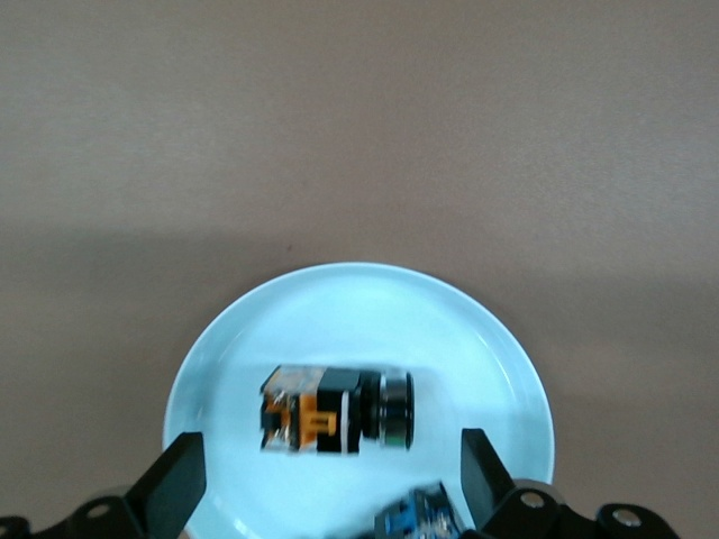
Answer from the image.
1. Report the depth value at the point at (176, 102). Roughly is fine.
Roughly 21 cm
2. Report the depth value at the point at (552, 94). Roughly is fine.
Roughly 20 cm
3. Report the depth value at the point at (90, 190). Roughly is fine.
Roughly 22 cm
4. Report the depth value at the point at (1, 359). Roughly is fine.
Roughly 23 cm
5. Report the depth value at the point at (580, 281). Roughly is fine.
Roughly 21 cm
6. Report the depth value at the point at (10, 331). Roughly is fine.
Roughly 23 cm
